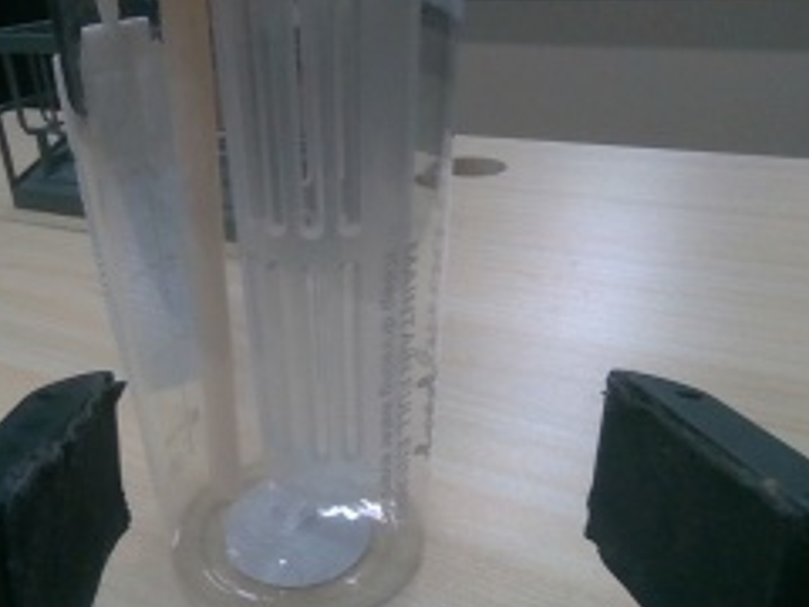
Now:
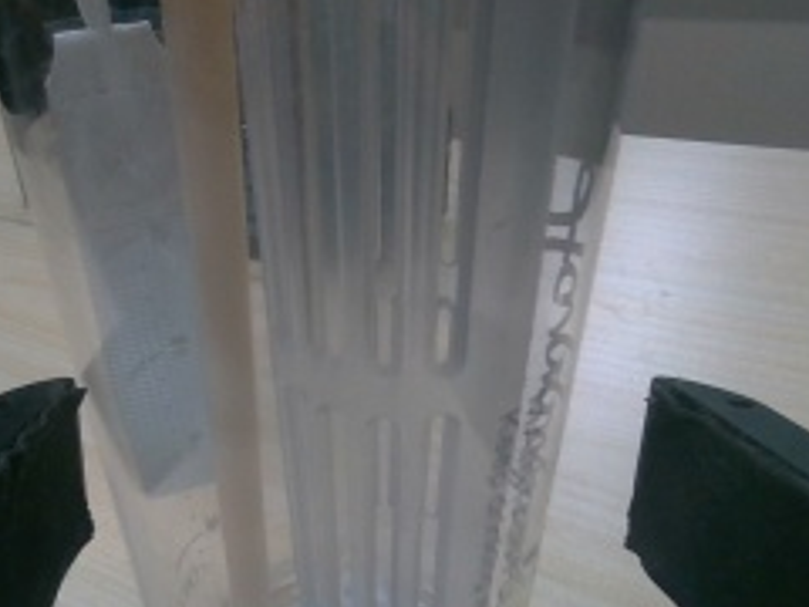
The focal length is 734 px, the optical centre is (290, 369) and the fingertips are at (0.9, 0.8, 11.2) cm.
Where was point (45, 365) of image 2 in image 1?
[47, 332]
